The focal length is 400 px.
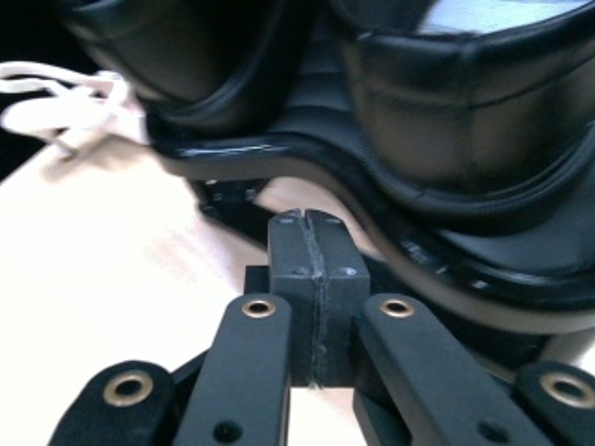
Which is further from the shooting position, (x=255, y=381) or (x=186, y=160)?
(x=186, y=160)

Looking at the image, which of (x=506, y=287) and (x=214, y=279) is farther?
(x=214, y=279)

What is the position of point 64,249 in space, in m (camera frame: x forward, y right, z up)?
(0.350, -0.211, -0.024)

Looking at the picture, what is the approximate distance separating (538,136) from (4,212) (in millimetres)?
475

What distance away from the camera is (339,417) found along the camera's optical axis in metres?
0.22

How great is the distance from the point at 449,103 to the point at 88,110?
371mm

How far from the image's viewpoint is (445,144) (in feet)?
0.36

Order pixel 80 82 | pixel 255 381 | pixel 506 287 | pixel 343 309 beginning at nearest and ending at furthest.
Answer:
pixel 255 381 → pixel 343 309 → pixel 506 287 → pixel 80 82

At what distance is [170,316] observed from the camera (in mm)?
284

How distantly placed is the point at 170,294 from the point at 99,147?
23.2cm

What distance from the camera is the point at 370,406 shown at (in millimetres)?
75

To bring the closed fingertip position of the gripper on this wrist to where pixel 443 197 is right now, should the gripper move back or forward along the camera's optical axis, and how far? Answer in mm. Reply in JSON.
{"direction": "forward", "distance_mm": 25}

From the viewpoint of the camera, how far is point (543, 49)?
8.5 cm

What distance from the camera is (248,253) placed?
302 millimetres

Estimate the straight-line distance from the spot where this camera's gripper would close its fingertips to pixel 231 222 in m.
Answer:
0.21

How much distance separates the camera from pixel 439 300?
0.15 metres

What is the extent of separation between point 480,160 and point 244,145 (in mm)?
124

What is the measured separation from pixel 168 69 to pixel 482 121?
130 mm

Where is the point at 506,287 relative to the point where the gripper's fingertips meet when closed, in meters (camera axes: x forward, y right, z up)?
(0.027, 0.069, -0.013)

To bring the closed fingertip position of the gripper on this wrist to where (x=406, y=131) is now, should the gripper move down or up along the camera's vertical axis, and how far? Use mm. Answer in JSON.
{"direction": "up", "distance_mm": 33}

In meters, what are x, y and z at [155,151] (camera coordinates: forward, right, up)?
(0.233, -0.084, 0.042)

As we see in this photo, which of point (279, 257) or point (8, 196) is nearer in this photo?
point (279, 257)

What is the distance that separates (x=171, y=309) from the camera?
28.7 centimetres

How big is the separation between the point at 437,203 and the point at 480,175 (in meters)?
0.02

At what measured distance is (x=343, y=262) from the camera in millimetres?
87

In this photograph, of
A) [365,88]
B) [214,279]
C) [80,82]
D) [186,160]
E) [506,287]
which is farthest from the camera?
[80,82]

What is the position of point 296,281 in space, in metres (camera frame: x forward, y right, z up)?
(0.082, 0.000, -0.012)
